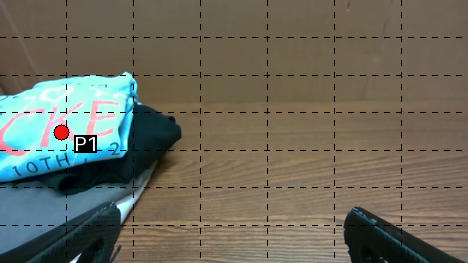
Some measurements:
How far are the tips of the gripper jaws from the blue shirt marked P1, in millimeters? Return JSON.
{"answer_mm": 254}

